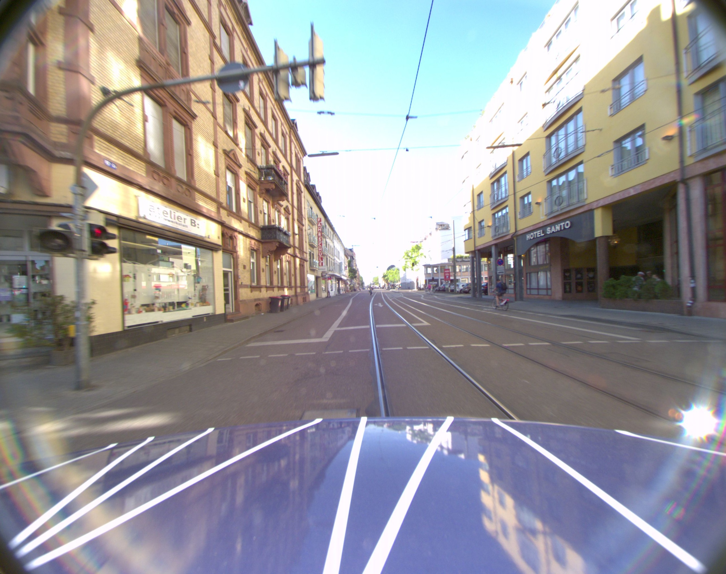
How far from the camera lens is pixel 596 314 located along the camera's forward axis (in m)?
11.2

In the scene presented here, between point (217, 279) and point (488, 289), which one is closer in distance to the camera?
point (217, 279)

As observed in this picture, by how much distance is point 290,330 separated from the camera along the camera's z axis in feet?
37.2

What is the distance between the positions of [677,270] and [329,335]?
49.0 feet

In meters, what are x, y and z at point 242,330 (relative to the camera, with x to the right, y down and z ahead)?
(-5.07, 1.67, 10.64)

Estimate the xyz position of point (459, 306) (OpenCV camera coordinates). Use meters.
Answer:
(6.94, 1.22, 18.54)

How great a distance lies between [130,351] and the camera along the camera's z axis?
6.83m

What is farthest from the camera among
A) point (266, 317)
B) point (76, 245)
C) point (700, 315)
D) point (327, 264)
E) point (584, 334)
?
point (327, 264)

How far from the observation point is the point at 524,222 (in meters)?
18.1

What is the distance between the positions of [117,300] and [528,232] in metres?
21.6

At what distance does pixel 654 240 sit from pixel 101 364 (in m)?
26.5

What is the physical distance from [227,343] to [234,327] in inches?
127

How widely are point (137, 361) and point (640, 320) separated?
1604 cm

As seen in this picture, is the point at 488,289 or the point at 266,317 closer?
the point at 266,317

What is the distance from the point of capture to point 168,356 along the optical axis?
6780 mm

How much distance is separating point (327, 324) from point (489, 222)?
1865 cm

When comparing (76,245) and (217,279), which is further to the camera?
(217,279)

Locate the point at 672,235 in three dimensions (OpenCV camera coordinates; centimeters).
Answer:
(1354, -240, 1120)

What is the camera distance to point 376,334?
889 centimetres

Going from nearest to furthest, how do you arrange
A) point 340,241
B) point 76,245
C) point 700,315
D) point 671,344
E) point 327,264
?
point 76,245 → point 671,344 → point 700,315 → point 327,264 → point 340,241

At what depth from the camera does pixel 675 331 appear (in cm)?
752

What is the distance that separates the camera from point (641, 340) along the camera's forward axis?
22.7 feet

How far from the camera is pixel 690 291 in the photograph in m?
8.98
